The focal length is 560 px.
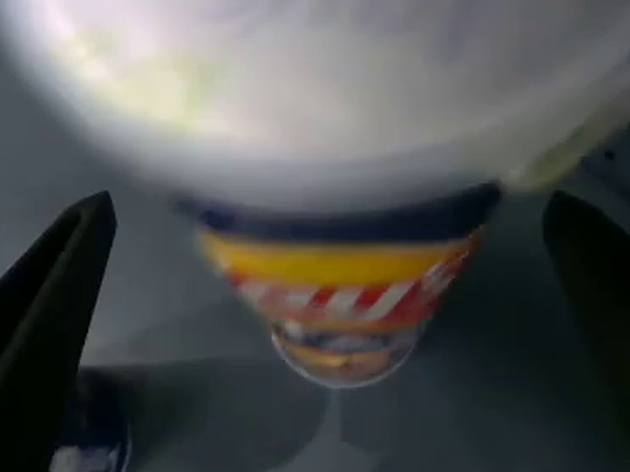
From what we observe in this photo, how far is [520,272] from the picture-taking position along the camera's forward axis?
24.9cm

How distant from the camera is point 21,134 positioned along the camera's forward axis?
29.5 centimetres

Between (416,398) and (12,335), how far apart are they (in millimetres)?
182

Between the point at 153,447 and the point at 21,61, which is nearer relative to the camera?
the point at 153,447

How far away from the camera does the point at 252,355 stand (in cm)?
24.3

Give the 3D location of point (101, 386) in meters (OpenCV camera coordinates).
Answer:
(-0.093, 0.065, 0.237)

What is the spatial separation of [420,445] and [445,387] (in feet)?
0.08

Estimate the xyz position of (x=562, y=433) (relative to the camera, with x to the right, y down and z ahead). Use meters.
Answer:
(0.097, 0.078, 0.226)

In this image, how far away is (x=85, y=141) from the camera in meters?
0.29

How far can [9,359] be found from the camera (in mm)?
77

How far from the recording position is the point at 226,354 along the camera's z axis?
24.4 centimetres

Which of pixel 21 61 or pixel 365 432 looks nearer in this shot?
pixel 365 432

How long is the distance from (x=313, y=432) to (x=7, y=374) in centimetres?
17.2

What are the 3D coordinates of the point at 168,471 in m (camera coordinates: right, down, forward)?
(-0.060, 0.096, 0.226)

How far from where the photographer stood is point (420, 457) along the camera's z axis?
22.5 centimetres

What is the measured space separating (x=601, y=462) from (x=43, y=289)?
21.9cm

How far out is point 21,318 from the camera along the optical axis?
8.7 cm

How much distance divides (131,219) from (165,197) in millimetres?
20

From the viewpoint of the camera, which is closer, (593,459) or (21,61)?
(593,459)

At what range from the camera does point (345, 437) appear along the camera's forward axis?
22.9 cm

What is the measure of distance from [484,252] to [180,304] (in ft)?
0.46
